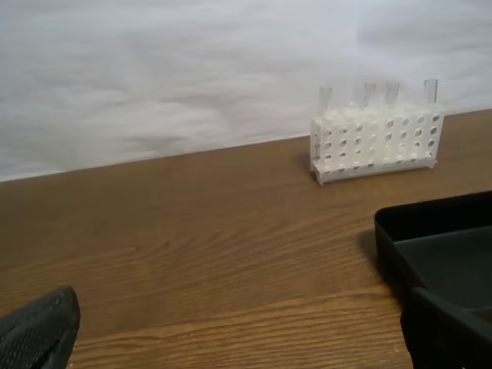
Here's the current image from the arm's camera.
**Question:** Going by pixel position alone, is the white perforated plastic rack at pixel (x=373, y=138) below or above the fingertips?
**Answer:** above

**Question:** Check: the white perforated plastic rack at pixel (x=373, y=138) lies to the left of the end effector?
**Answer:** no

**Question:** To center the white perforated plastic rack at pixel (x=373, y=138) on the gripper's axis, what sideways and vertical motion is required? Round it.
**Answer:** right 6 inches and down 3 inches

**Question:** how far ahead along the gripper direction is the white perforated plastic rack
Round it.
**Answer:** 15 inches

